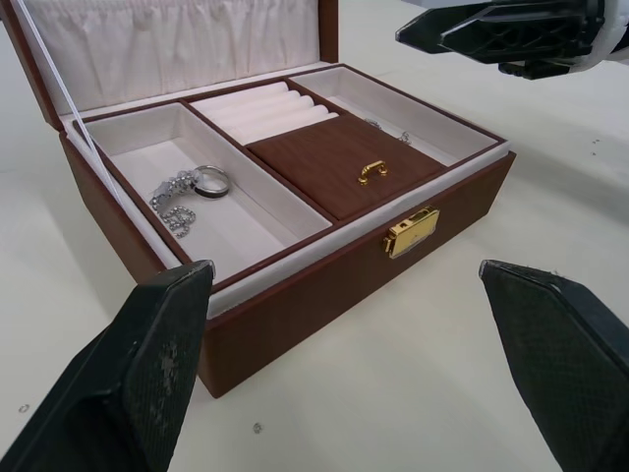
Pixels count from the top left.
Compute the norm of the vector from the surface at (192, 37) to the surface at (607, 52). 260 mm.
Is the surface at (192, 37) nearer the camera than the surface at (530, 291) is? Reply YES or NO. NO.
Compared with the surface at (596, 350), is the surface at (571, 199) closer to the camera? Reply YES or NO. NO.
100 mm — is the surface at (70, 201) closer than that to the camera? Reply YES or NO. NO.
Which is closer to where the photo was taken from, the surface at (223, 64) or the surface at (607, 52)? The surface at (607, 52).
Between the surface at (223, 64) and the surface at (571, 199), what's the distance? 294 mm.
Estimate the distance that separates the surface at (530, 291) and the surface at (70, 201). 279 mm.
